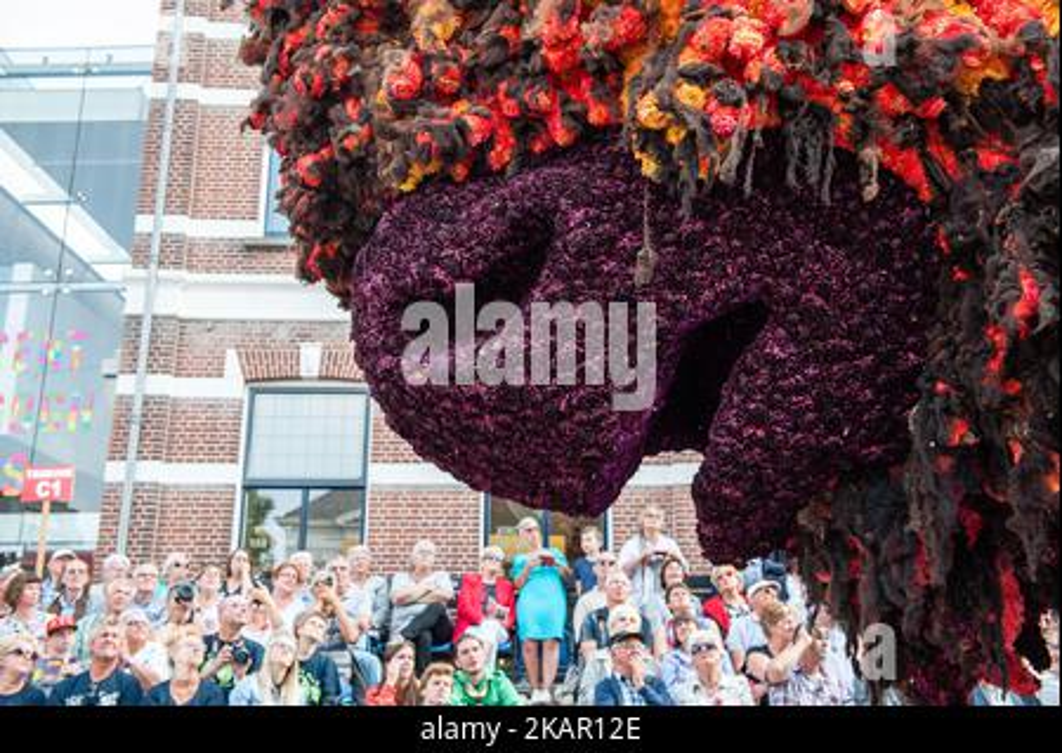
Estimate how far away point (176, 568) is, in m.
6.22
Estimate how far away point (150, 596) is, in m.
6.12
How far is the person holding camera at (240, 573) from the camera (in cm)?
629.3
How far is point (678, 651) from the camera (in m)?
5.10
